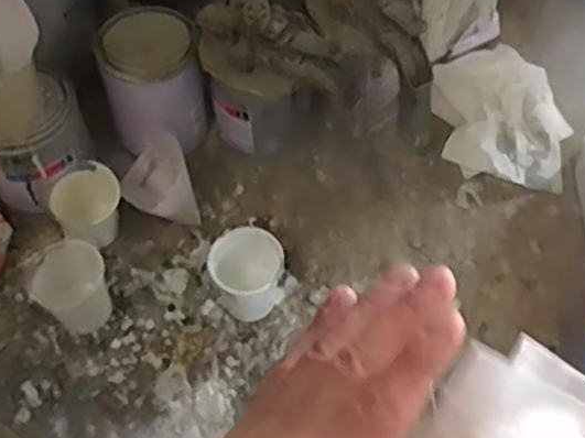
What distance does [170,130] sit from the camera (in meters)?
0.835

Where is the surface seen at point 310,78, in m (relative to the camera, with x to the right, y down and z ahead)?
(0.018, -0.140, 0.768)

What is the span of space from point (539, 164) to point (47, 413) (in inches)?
22.35

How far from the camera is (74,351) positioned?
2.503 feet

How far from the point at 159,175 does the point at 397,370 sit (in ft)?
2.055

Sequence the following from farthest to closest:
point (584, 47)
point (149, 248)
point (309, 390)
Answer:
point (584, 47)
point (149, 248)
point (309, 390)

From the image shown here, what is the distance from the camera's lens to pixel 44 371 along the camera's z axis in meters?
0.754

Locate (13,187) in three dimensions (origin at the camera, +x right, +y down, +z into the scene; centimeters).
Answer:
(-26.6, -3.1, 76.0)

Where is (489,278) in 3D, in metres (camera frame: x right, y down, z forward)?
(0.206, 0.062, 0.803)

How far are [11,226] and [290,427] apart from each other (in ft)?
1.962

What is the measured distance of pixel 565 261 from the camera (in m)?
0.800

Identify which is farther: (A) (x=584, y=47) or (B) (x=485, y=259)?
(A) (x=584, y=47)

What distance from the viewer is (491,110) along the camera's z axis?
33.06 inches

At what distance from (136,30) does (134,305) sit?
10.90 inches

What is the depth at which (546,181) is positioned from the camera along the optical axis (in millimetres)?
852

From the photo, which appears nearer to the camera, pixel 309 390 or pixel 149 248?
pixel 309 390

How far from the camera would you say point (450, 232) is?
82.4cm

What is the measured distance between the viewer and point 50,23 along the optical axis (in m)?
0.796

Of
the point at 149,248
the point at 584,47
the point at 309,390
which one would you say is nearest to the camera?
the point at 309,390

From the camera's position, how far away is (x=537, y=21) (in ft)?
3.280

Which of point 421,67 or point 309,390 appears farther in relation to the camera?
point 421,67

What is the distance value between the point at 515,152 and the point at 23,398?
56.1cm

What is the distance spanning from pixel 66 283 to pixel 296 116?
0.303 m
